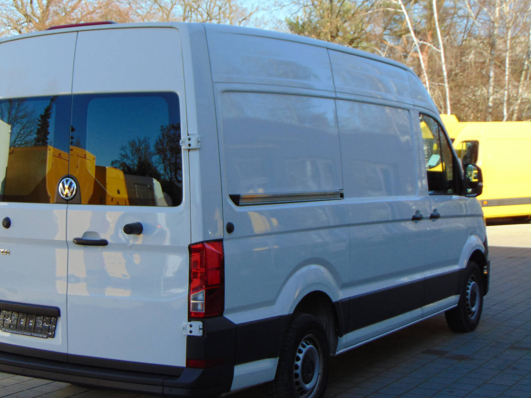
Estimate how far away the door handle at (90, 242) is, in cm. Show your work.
Edges: (72, 241), (108, 243)
Physical span ≈ 20.7 cm
Span in pixels = sqrt((108 - 72)^2 + (243 - 241)^2) = 36 px
Focal length ≈ 940 px
Distance = focal length * physical span / span in pixels = 940 * 20.7 / 36 = 540.5 cm
